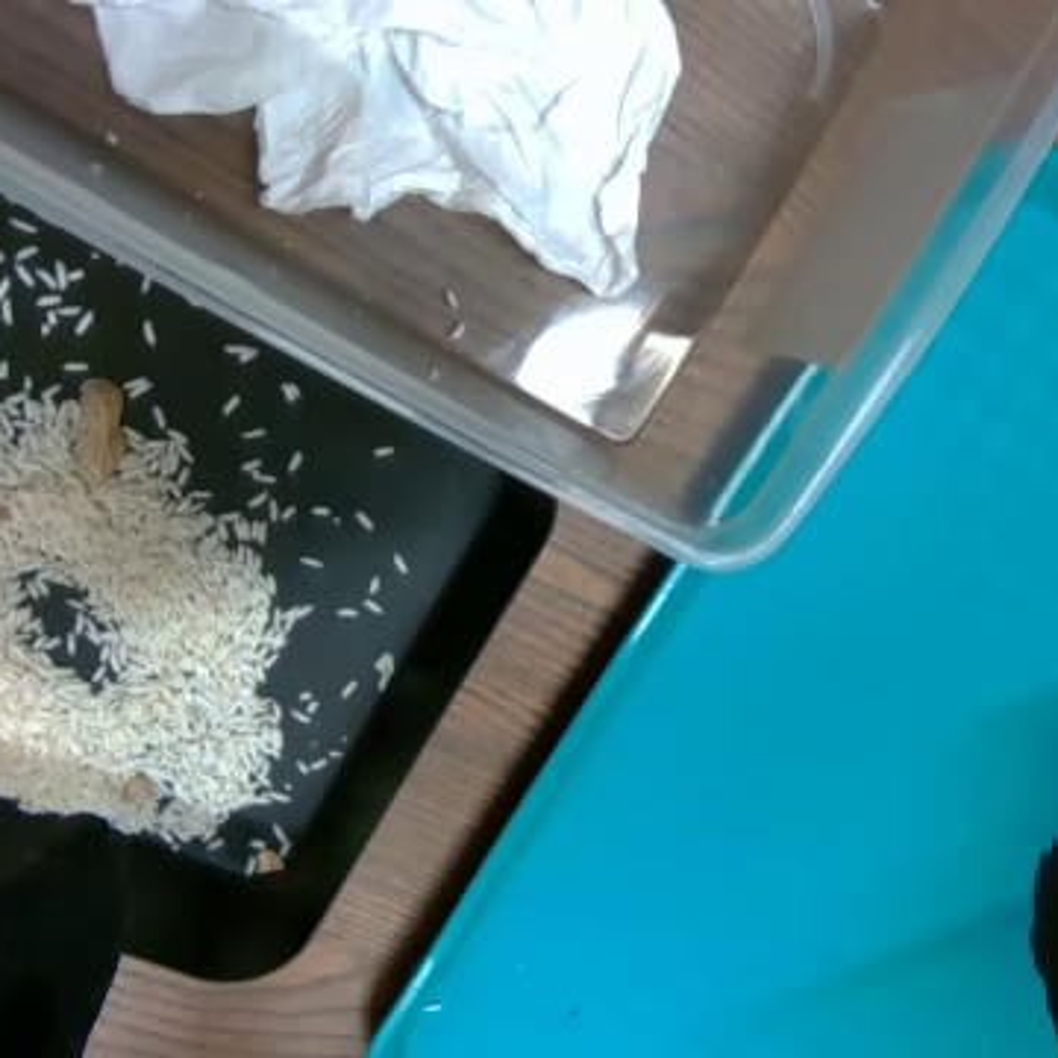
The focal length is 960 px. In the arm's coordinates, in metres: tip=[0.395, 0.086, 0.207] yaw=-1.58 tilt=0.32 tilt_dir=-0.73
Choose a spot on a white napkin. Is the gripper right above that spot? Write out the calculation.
White napkin: at (480, 104)
Where the gripper would land: (434, 497)
Gap right in the image ≈ 0.014 m
Gap up in the image ≈ 0.112 m
Image right, in the arm's axes = (cos(yaw), sin(yaw)) = (cos(-1.58), sin(-1.58)) = (-0.009, -1.000)
Image up, in the arm's axes = (-sin(yaw), cos(yaw)) = (1.000, -0.009)
Move = gap right × image right + gap up × image up = 0.014 × (-0.009, -1.000) + 0.112 × (1.000, -0.009) = (0.112, -0.015) m
Target = tip + move = (0.395, 0.086) + (0.112, -0.015) = (0.507, 0.071) m
Distance to move = √(0.112² + (-0.015)²) = 0.113 m
Lined up (within 0.02 m)? 0.113 ≥ 0.02, so no
